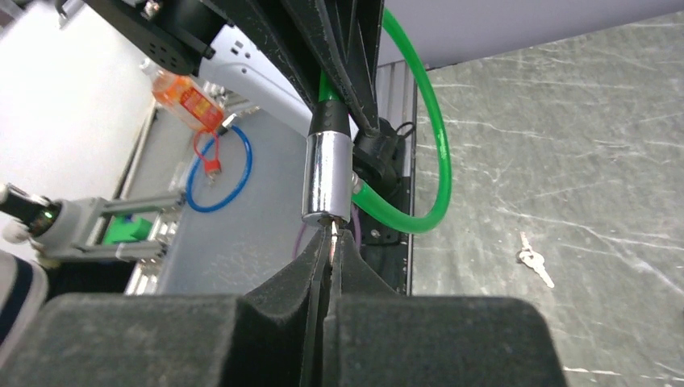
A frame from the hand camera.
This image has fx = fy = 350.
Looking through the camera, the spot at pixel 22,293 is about 802 mm away.
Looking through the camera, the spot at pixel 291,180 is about 671 mm away.
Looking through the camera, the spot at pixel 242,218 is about 676 mm away.
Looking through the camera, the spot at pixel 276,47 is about 162 mm away.
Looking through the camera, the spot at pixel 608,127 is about 479 mm away.
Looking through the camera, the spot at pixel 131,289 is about 705 mm away.
